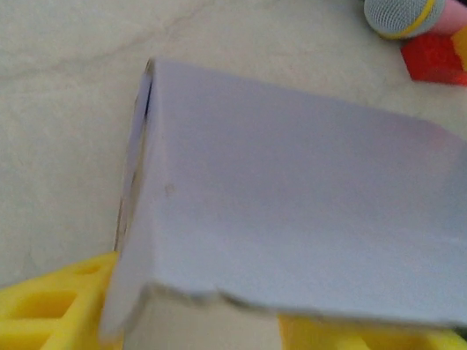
Find the left/right offset of the toy microphone at (x=402, y=3) relative to the tips of the gripper. Reply in plain English.
Roughly 0.150 metres right for the toy microphone at (x=402, y=3).
Is the red block at (x=437, y=59) left or right of the gripper, and by how much? Reply in plain English.
It comes to 0.186 metres right.
In gripper-forward terms, how far away is the toy microphone at (x=402, y=3) from the tips? Reply in plain English.
Roughly 0.203 metres ahead of the tips.
Gripper-frame vertical error to the toy microphone at (x=402, y=3)? Reply in plain English.
Target offset 0.051 metres up.
how much further does the gripper need to advance to be level with the red block at (x=437, y=59)
Reply in plain English.
Still 0.198 metres.
